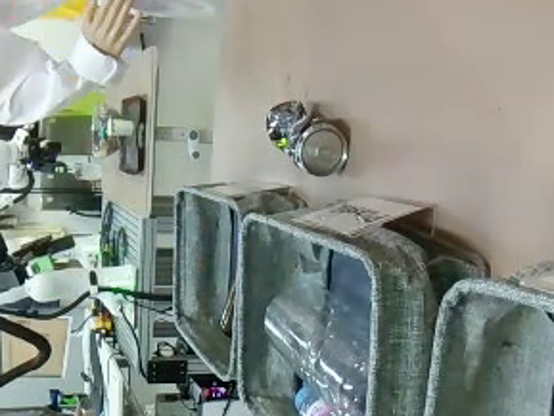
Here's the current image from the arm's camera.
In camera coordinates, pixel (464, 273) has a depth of 0.520 metres.
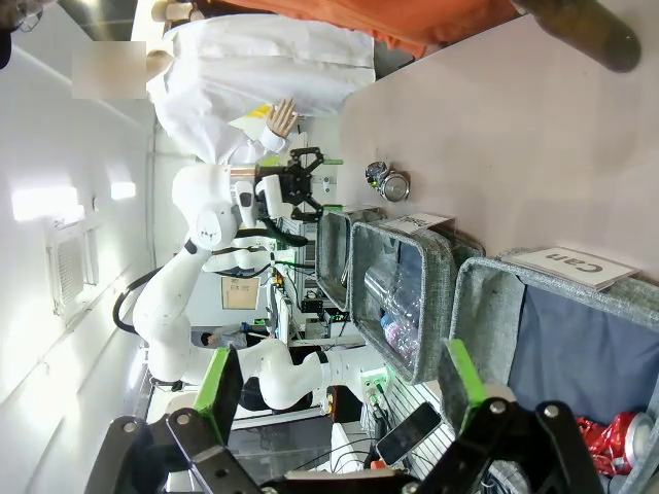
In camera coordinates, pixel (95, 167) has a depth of 3.019 metres.
